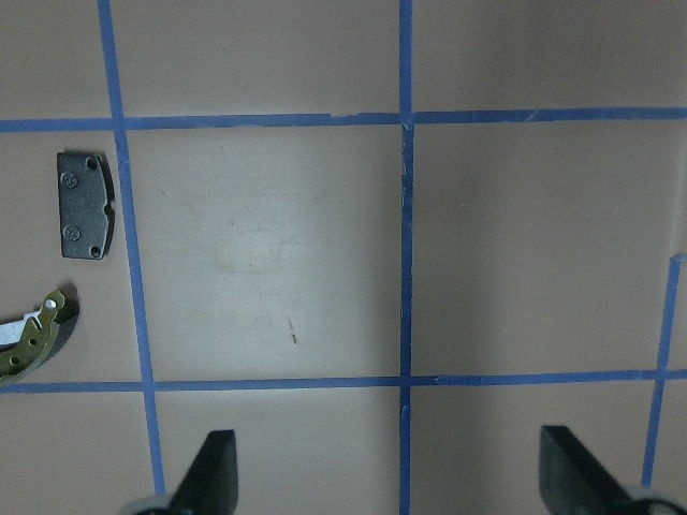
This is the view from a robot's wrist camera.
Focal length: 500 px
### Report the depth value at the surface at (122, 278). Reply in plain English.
44.5 centimeters, roughly.

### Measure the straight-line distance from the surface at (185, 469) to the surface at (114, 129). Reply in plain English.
I'd say 32.6 centimeters.

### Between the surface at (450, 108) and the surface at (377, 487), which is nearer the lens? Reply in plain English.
The nearer one is the surface at (450, 108).

